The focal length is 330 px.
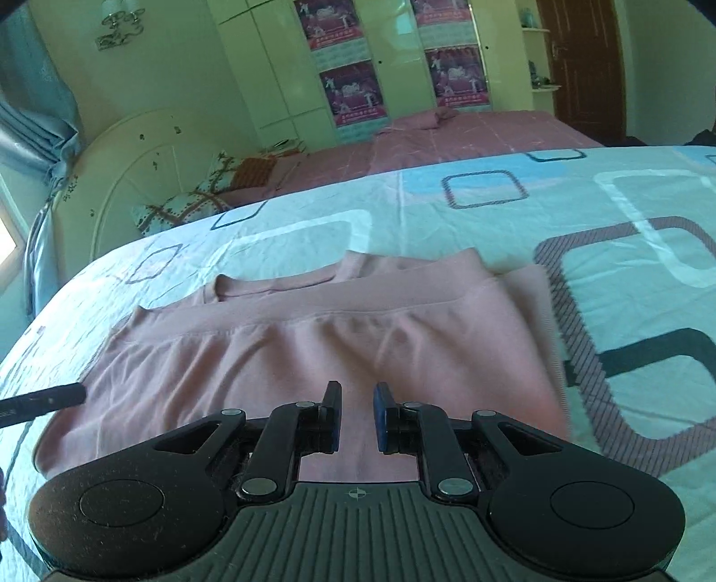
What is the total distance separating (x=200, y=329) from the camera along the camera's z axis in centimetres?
31.5

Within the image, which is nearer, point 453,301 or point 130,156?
point 453,301

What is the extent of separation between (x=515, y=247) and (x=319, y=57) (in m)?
2.289

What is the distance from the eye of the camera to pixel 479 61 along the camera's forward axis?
168.5 cm

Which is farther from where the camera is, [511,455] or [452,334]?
[452,334]

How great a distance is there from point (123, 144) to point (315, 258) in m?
1.327

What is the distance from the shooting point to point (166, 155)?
129.9 centimetres

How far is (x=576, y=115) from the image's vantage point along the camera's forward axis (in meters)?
2.093

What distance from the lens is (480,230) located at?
0.335 m

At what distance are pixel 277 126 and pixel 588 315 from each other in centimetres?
253.1

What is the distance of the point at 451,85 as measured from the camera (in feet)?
6.070

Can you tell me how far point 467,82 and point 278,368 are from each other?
94.09 inches

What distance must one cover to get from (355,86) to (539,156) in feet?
6.603

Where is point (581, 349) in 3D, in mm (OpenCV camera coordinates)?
(163, 29, 204)

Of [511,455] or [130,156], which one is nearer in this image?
[511,455]

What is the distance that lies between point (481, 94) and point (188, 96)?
1.895m

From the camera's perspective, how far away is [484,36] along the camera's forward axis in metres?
1.548

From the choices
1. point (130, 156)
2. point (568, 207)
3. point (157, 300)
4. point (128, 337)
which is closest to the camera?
point (568, 207)

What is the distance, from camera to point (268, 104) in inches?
81.42

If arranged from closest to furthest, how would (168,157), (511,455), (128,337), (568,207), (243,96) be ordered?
(511,455) → (568,207) → (128,337) → (168,157) → (243,96)

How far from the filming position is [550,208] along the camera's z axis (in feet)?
1.080

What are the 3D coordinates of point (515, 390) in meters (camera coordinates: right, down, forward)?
(0.099, 0.050, 0.189)

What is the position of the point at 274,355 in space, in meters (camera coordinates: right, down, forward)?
(-0.066, 0.036, 0.257)
